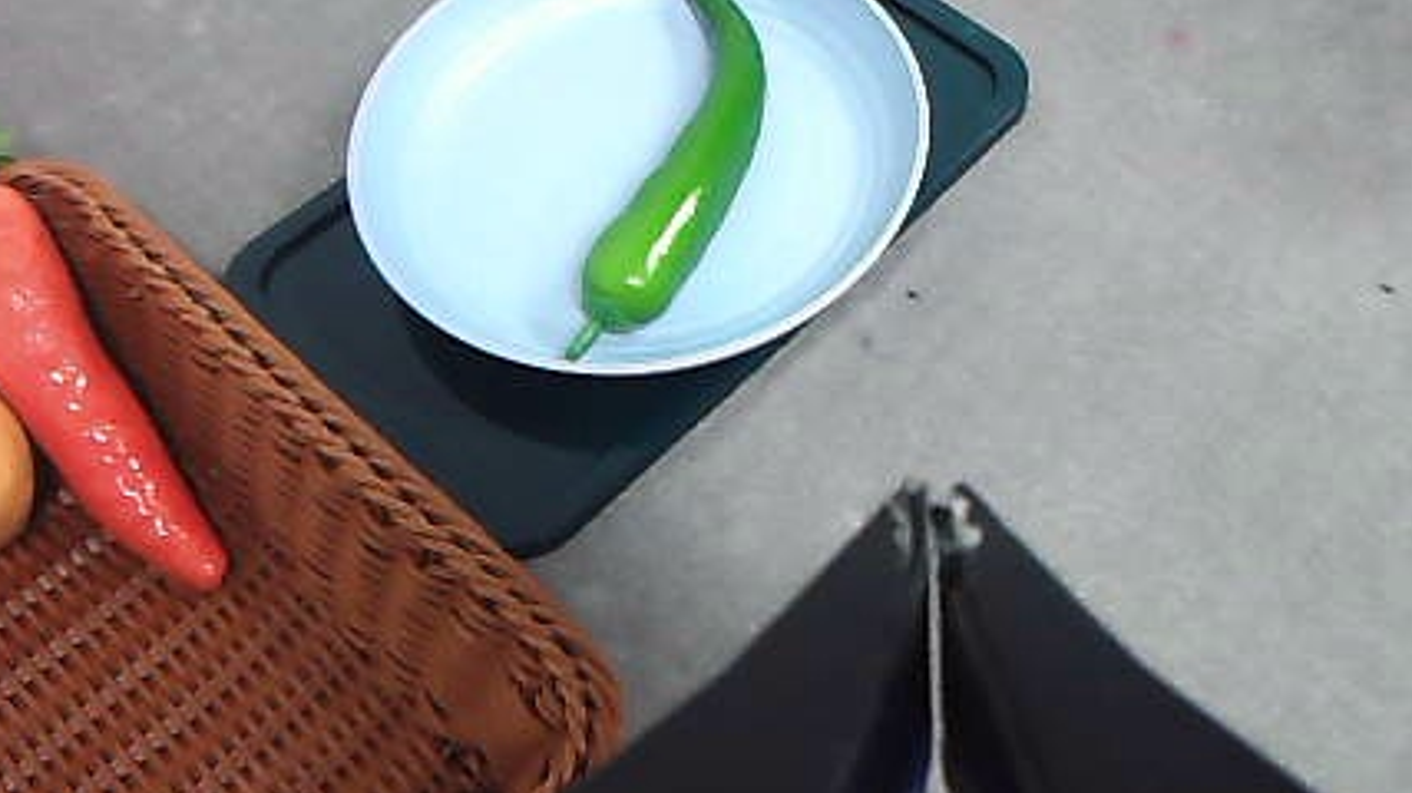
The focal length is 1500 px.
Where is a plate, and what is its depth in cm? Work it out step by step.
Location: (524, 107)
Endpoints: (348, 150), (924, 150)
Size in the image = 924 - 348 = 576 px
Actual size ~ 20.1 cm
Distance = focal length * actual size / size in the image = 1500 * 20.1 / 576 = 52.3 cm
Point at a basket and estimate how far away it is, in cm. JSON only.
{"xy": [375, 669], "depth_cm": 43.4}
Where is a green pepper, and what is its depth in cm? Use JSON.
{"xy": [649, 249], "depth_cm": 50.5}
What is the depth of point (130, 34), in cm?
59.6
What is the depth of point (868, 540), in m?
0.118
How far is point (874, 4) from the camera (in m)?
0.575
